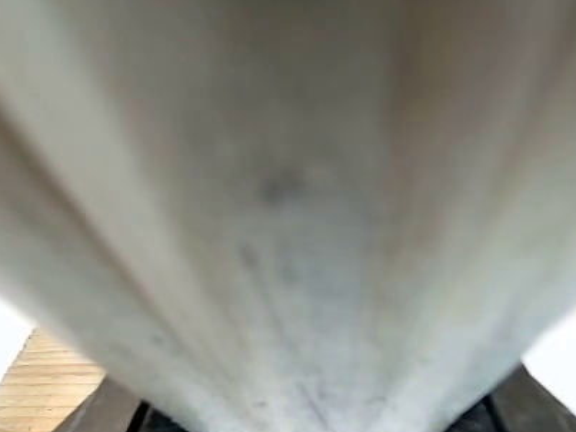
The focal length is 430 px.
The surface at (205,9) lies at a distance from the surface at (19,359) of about 22.8 centimetres.
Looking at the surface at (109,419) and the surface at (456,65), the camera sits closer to the surface at (456,65).
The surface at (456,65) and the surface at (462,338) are 3.4 centimetres apart.
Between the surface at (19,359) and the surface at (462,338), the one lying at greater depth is the surface at (19,359).
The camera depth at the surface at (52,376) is 19.0 centimetres.
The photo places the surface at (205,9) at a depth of 3.4 centimetres.
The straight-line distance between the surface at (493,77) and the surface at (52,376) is 21.3 centimetres.
